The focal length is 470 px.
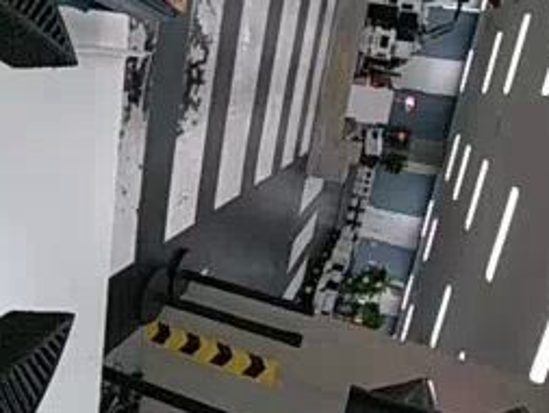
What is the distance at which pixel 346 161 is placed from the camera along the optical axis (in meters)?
6.98

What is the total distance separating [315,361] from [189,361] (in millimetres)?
712

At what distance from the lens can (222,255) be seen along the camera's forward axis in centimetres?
387.8

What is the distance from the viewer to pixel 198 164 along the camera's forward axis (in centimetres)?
291.8

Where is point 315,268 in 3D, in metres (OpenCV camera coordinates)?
(0.847, 1.307, 10.141)

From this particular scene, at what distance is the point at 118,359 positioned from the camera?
250.0 cm

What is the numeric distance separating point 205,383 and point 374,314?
27.691 ft

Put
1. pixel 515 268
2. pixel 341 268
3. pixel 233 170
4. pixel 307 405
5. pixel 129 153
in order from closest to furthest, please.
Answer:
pixel 129 153
pixel 307 405
pixel 233 170
pixel 515 268
pixel 341 268

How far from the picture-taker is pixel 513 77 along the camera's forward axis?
7708mm

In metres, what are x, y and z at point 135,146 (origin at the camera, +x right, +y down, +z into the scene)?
(-0.645, -0.277, 2.132)

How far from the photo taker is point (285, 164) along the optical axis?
209.81 inches

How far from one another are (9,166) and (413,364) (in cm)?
278.6

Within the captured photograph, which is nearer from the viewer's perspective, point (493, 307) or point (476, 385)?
point (476, 385)

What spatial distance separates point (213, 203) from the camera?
3.37m

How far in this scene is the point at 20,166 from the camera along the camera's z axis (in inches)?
19.18

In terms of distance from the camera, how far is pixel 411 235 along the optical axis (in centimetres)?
1546.2

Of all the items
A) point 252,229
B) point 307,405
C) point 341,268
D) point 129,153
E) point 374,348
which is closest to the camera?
point 129,153

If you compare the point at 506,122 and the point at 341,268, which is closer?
the point at 506,122

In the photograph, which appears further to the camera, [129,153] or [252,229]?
[252,229]

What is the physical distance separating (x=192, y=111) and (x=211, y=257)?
1.33 meters

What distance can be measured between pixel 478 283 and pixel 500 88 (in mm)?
3750

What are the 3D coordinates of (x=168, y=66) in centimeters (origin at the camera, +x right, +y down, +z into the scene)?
(-52.2, -68.4, 224.3)

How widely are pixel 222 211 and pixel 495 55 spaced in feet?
27.57
